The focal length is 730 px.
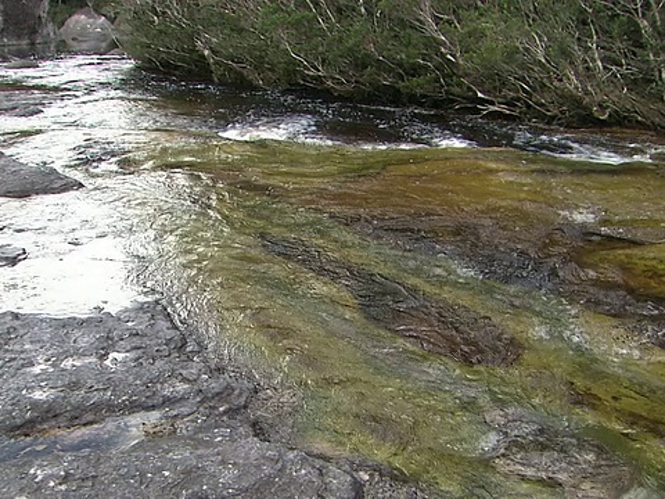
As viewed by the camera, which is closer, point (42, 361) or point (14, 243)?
point (42, 361)

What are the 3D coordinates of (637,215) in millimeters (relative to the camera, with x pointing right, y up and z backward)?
(2559, 285, -6222)

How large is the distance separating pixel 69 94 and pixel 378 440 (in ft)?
44.2

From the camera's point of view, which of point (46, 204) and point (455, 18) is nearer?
point (46, 204)

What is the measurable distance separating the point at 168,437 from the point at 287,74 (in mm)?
12046

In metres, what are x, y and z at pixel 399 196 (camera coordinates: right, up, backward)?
(0.64, 0.51, -6.94)

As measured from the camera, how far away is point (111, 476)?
2860 millimetres

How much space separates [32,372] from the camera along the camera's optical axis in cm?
371

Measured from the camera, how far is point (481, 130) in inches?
416

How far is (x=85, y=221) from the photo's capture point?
629 centimetres

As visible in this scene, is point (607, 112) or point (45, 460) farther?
point (607, 112)

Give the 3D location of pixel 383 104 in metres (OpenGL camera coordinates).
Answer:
(0.91, 2.61, -13.19)

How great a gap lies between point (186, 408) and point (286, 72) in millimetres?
11698

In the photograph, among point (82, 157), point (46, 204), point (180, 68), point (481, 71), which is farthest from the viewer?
point (180, 68)

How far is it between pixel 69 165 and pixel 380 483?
6.62 meters

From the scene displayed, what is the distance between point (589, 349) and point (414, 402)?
1.17 meters

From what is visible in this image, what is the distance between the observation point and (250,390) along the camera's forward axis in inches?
143

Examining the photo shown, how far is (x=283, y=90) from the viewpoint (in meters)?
15.1

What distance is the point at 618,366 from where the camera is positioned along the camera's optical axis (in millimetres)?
3938

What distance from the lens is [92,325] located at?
4.24m

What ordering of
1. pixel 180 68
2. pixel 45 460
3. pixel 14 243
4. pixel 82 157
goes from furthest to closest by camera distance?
pixel 180 68 > pixel 82 157 > pixel 14 243 > pixel 45 460

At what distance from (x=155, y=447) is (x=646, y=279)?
11.2ft

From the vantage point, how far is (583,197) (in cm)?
676
